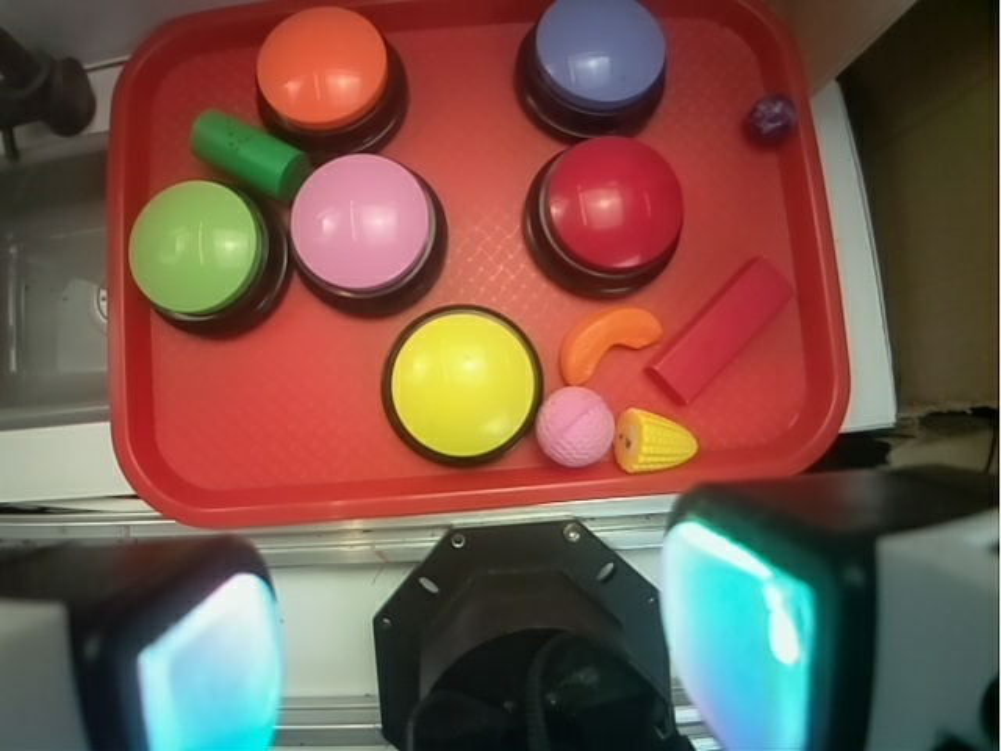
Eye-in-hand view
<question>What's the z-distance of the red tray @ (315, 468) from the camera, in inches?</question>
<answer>The red tray @ (315, 468) sits about 11.3 in away.</answer>
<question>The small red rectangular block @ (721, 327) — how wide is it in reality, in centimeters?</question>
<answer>Best guess: 3.1 cm.</answer>
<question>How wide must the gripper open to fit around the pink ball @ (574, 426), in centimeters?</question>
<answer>Best guess: 4.0 cm.</answer>
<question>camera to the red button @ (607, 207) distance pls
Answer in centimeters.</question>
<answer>Close to 25.9 cm.</answer>
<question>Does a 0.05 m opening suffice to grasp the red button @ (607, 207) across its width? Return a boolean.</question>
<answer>False</answer>
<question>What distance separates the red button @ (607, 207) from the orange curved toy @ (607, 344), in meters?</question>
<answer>Approximately 0.072 m.</answer>
